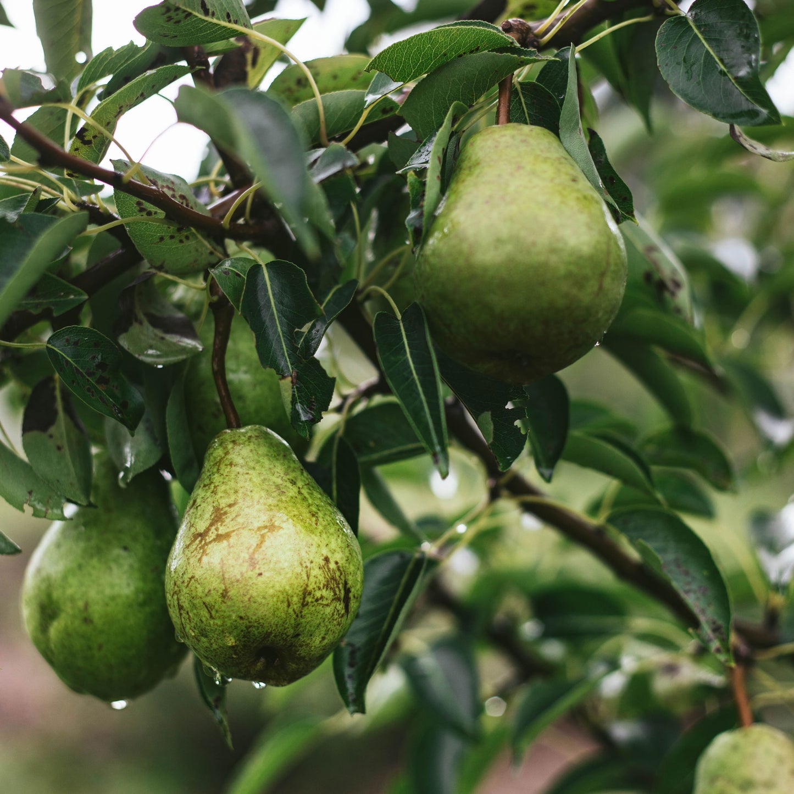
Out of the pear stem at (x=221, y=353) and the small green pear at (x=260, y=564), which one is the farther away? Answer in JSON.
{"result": "pear stem"}
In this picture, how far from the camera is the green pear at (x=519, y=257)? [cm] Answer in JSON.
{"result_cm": 35.4}
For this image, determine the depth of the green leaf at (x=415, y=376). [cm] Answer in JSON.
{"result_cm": 38.1}
